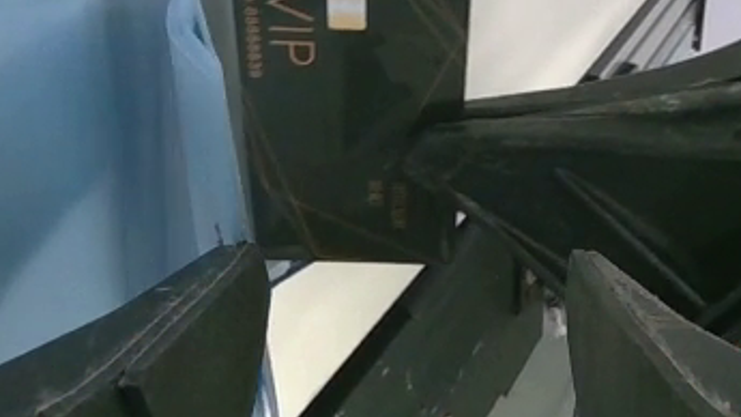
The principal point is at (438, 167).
> Determine the 3D coordinates of the wallet in the camera frame, defined as x right, y down, z forward, and express them in cm.
[-6.9, -1.0, 16.6]
> How far is the black card from the fingertips along the camera's axes (x right, y down, z forward)? Express x, y, z in cm as the signed offset from the fingertips to it.
[-1.3, -4.2, 4.5]
